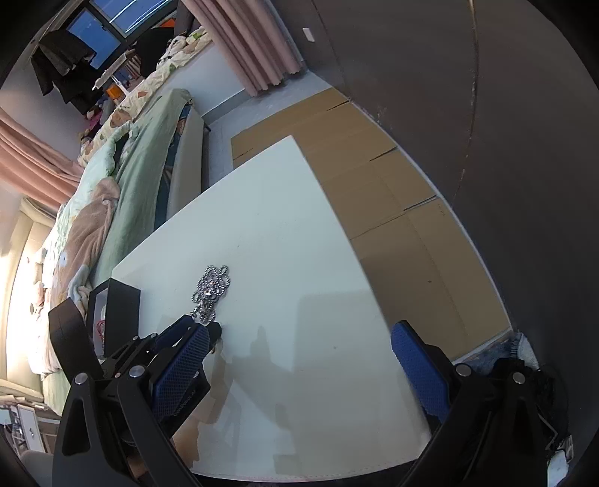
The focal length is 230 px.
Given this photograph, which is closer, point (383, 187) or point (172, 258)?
point (172, 258)

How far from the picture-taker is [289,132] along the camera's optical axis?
1021 mm

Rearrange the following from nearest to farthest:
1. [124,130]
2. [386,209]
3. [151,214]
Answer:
[151,214] < [386,209] < [124,130]

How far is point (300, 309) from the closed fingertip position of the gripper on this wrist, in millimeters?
57

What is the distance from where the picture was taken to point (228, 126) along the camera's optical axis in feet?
4.366

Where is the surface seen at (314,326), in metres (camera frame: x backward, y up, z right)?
(-0.176, -0.055, 0.012)

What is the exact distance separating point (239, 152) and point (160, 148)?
475 millimetres

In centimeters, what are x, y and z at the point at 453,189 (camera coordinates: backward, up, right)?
(-52.6, 18.9, 43.7)

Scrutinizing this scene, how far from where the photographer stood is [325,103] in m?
1.021

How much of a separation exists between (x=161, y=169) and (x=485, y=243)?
1.074 m

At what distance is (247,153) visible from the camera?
42.76 inches

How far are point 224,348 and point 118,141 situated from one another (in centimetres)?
107.1

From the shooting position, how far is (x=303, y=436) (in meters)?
0.144

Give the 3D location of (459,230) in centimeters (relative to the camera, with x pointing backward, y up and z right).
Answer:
(-55.7, 7.7, 47.2)

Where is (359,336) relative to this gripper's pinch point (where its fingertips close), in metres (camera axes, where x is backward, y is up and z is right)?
(-0.028, -0.022, 0.043)

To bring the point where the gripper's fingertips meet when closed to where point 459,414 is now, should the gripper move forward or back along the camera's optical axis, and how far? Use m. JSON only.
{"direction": "back", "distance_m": 0.087}

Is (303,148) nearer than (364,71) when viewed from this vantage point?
No

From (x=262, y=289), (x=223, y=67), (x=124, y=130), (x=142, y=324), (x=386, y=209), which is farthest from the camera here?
(x=223, y=67)

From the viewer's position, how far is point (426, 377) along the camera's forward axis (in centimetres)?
6.8

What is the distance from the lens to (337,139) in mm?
873

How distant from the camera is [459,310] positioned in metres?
0.488

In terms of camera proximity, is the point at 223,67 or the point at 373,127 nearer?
the point at 373,127

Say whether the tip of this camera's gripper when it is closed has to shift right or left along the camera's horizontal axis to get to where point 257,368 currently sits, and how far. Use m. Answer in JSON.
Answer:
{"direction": "left", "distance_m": 0.038}

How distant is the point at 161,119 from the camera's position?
2.615ft

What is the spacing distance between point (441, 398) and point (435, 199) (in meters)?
0.719

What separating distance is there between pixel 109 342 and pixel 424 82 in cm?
78.8

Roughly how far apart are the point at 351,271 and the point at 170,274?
240mm
